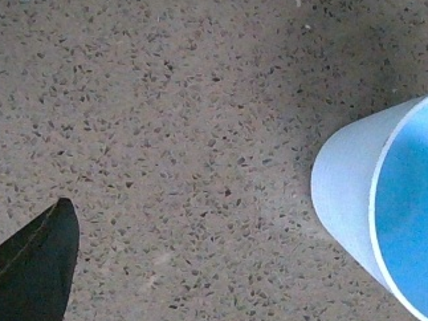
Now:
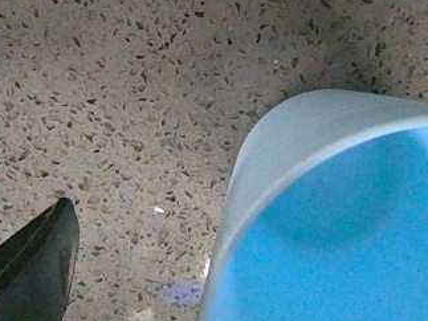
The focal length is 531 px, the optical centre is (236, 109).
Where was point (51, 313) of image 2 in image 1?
on the gripper
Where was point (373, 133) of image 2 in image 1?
moved
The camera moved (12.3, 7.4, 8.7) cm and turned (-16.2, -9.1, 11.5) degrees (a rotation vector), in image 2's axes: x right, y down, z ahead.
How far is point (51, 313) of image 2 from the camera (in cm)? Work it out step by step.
Same point in image 1: it moves with the camera, so can't triangulate
Depth ~ 8.9 cm
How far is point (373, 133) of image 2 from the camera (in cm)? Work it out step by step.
Same point in image 1: it moved, so can't triangulate
Depth ~ 7.7 cm
